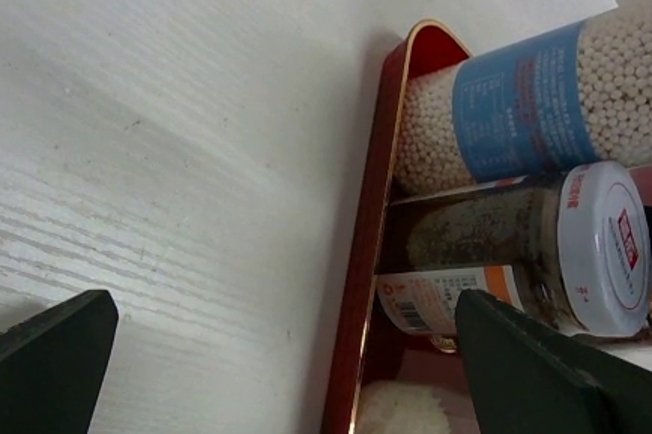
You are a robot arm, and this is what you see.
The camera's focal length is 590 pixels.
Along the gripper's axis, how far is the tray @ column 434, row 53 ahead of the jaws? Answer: 17.5 cm
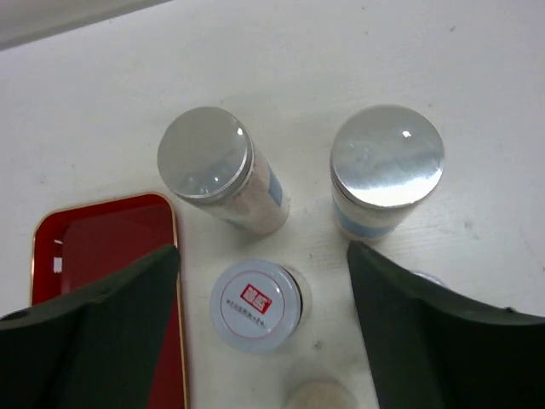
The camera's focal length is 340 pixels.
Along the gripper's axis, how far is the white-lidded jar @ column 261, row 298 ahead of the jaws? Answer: 1.6 cm
